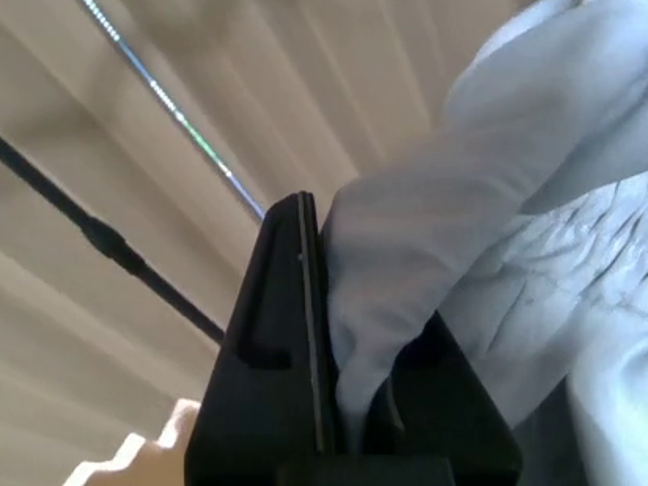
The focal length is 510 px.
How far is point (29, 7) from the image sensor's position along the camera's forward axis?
2.139ft

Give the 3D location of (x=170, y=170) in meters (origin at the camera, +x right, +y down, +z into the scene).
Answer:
(-0.280, -0.130, 0.903)

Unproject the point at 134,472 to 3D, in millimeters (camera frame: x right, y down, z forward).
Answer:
(-518, 623, 1358)

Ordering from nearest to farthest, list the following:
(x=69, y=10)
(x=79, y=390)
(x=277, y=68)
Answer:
(x=69, y=10)
(x=277, y=68)
(x=79, y=390)

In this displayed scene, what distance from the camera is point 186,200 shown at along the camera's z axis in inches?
38.47

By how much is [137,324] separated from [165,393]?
0.331 m

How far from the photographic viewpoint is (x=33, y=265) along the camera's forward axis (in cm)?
87.6

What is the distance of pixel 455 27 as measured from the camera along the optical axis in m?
0.968

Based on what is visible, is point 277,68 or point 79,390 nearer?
point 277,68

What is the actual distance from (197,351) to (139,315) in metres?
0.222

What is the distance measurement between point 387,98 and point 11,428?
3.678ft

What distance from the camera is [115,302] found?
1027mm

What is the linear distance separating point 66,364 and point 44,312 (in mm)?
168

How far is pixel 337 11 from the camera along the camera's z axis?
0.852m

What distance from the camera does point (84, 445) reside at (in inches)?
51.37

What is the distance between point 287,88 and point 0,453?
43.41 inches

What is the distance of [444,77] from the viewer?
102.7 cm

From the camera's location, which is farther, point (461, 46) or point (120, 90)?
point (461, 46)

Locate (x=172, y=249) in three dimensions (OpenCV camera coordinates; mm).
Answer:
(-307, 12, 1003)

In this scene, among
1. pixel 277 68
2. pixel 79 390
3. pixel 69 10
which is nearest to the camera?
pixel 69 10

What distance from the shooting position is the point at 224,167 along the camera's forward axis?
893 mm

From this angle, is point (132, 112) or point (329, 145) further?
point (329, 145)

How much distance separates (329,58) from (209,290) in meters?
0.545
